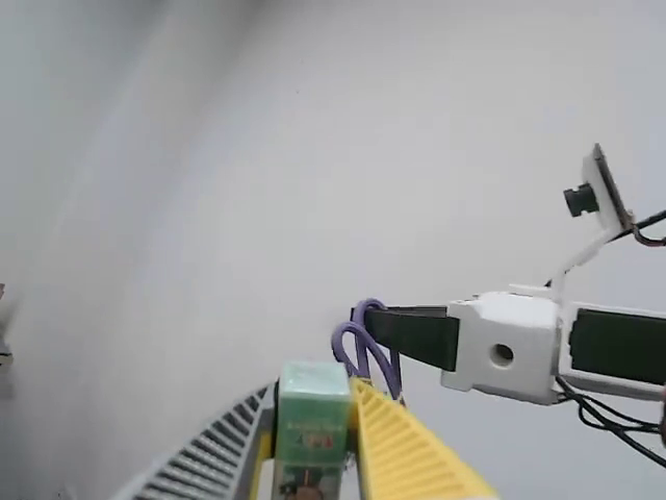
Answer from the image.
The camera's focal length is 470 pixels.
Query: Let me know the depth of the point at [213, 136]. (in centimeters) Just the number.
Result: 155.9
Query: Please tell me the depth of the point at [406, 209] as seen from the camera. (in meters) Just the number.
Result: 1.052
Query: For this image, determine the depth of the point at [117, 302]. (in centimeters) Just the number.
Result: 164.0
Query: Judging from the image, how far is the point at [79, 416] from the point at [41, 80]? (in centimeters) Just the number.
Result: 120.1
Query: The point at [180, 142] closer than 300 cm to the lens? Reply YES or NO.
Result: YES
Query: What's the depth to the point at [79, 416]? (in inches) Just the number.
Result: 63.5
